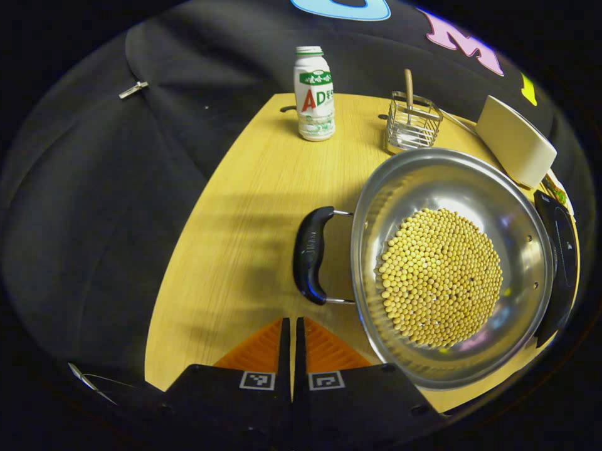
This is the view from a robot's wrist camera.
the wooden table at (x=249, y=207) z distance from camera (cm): 24.9
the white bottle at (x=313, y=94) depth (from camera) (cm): 23.4
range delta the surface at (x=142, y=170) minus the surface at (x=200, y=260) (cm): 20.5
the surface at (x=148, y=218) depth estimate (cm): 47.1
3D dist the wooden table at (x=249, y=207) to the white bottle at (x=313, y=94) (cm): 20.9
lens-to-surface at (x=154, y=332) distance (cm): 15.7
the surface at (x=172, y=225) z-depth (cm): 55.9
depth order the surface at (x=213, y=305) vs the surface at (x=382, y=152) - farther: surface at (x=382, y=152)
